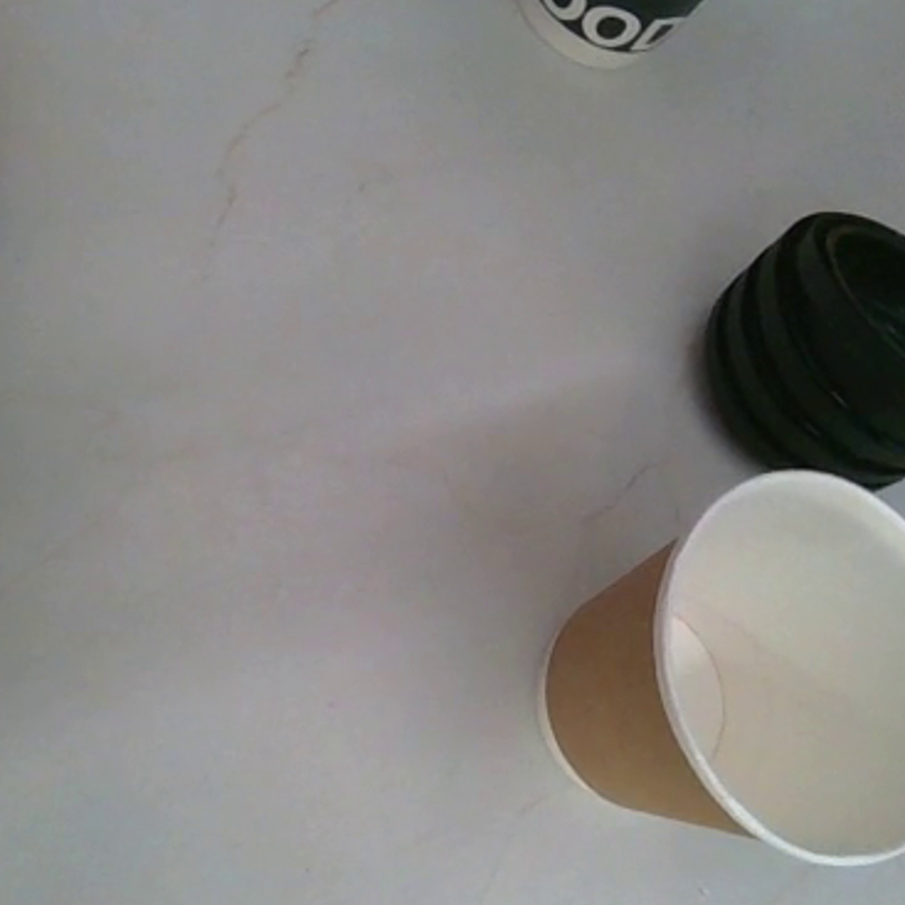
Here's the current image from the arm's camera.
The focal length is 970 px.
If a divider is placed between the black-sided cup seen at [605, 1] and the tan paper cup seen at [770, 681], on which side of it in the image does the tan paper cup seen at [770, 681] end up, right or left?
right
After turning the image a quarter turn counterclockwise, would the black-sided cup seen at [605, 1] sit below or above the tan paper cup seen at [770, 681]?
below
